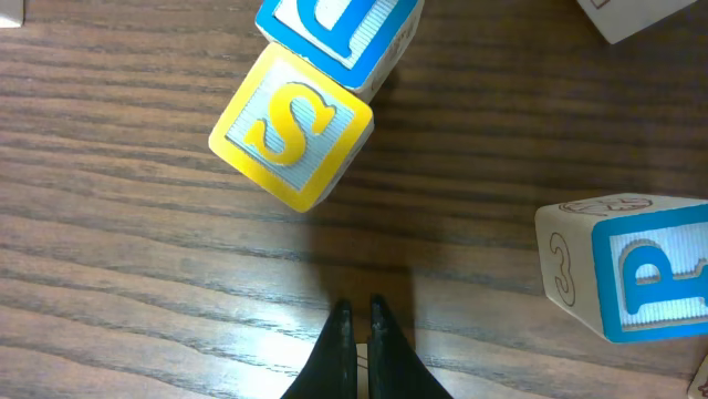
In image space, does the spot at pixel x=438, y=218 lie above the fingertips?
yes
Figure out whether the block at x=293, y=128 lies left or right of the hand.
left
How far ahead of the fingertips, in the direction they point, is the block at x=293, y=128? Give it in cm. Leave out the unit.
1.1
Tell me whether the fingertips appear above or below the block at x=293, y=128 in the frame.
below
